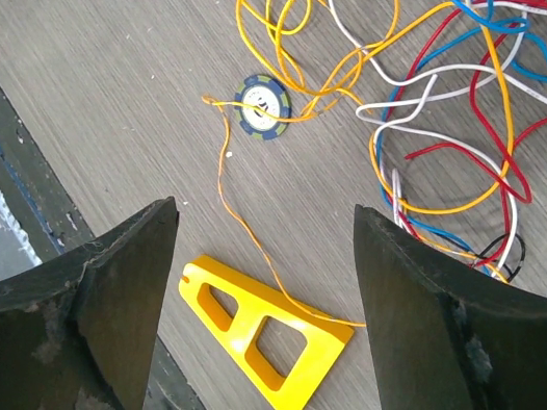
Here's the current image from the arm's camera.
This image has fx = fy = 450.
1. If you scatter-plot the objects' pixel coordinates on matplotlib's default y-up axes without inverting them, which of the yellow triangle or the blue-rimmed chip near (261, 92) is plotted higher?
the yellow triangle
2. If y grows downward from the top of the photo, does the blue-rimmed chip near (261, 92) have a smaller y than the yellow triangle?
yes
